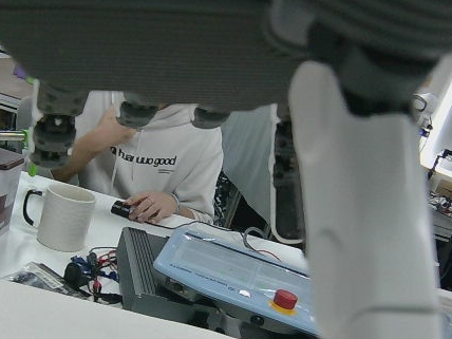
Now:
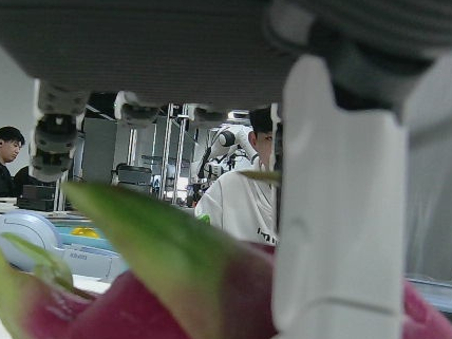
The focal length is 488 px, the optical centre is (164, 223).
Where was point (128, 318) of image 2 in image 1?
out of view
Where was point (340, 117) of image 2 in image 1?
moved
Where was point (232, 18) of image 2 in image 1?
on the gripper
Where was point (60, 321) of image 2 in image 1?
out of view
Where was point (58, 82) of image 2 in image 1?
on the gripper
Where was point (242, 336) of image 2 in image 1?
out of view
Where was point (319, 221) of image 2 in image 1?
moved
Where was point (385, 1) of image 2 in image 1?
on the gripper
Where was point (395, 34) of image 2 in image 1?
on the gripper
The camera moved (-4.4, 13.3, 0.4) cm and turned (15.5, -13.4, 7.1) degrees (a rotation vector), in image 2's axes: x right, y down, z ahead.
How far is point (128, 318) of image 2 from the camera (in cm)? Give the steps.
Match in image 1: out of view, so can't triangulate
Estimated depth ≈ 10.4 cm
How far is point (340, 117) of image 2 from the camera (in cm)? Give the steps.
Match in image 1: it moved, so can't triangulate
Estimated depth ≈ 6.5 cm
